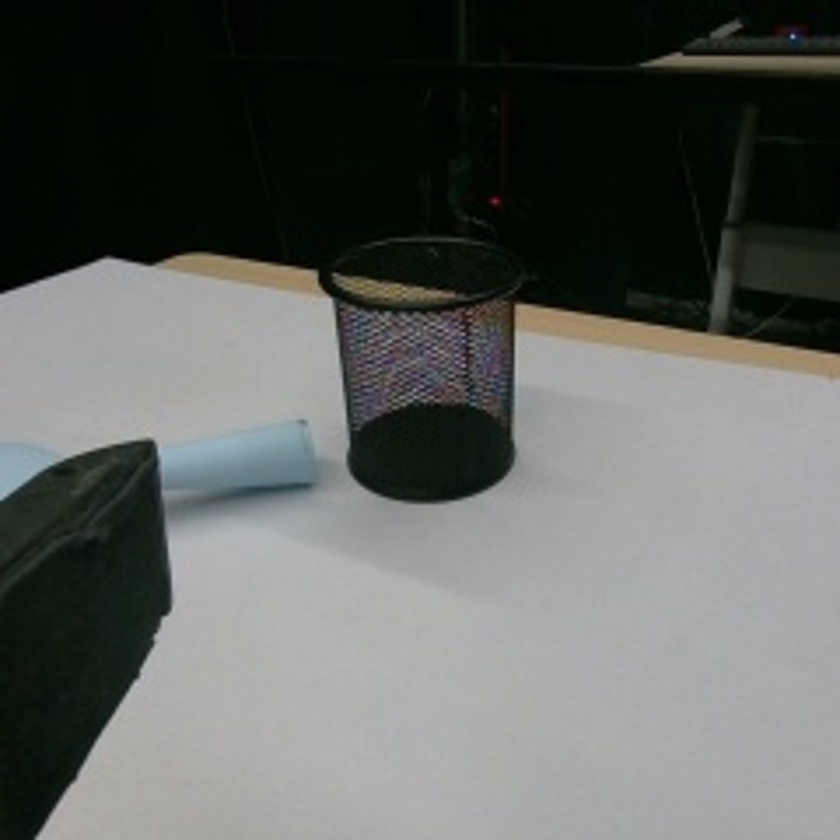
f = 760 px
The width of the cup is 7.3 centimetres.
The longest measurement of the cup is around 12.4 centimetres.
